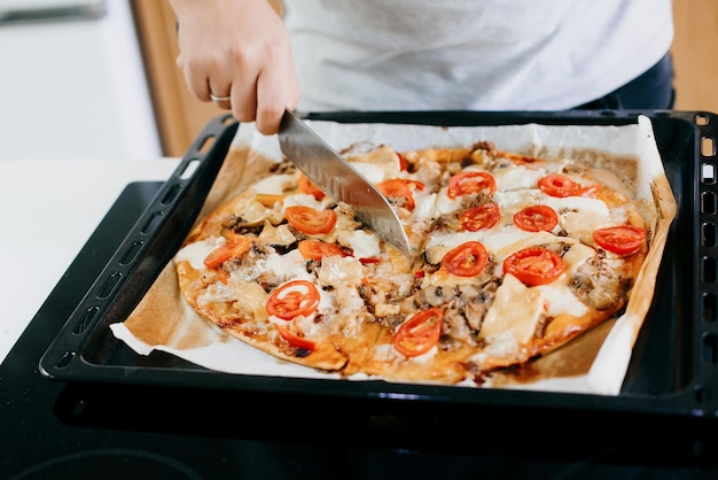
The range from the camera to the mozzarella piece @ (513, 311) is 82 centimetres.
The depth at the knife @ (341, 180) is 93 centimetres.
Measured from the camera, the tomato slice @ (535, 265) is 85 centimetres away.
The z-distance from the camera to the spot at pixel (30, 173) is 113 centimetres.
The pizza @ (455, 275) is at a depth of 86 centimetres.
In camera coordinates, the spot at pixel (375, 131) has a depth of 104 centimetres.
